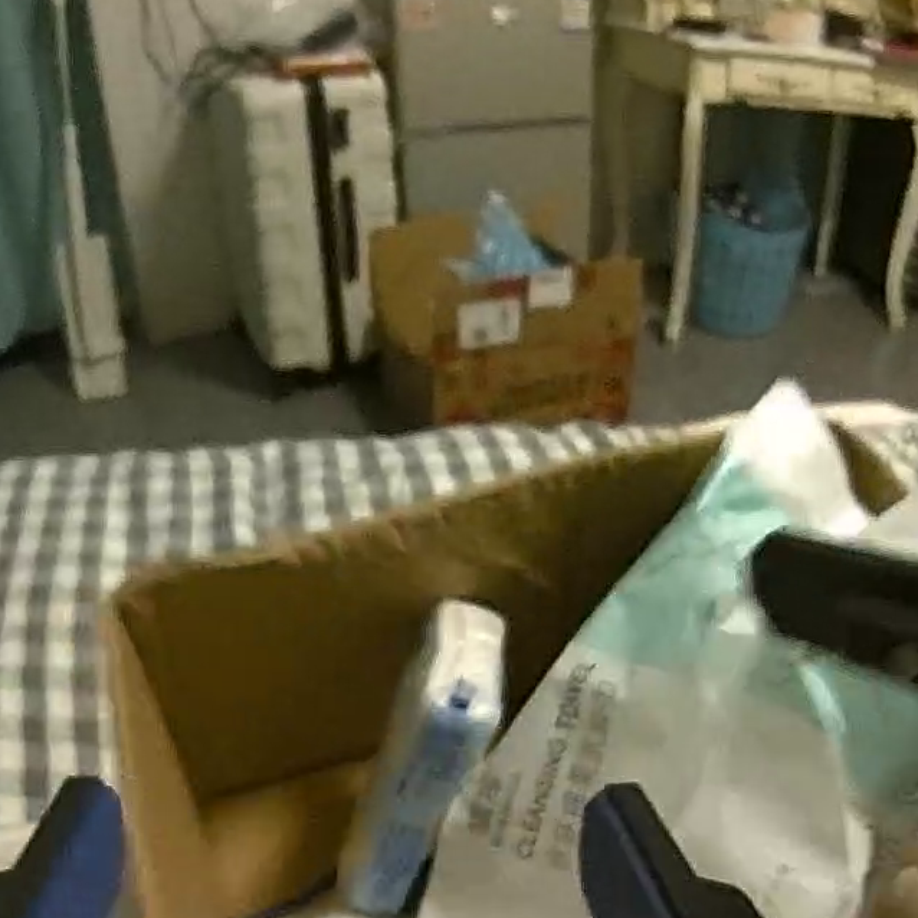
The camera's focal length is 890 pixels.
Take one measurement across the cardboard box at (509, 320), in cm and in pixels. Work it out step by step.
Real size ~ 47.3 cm
Endpoints: (377, 320), (641, 320)
Size in pixels = 641 - 377 = 264 px
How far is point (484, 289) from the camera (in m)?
1.34
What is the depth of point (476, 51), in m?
1.41
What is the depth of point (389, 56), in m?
1.40
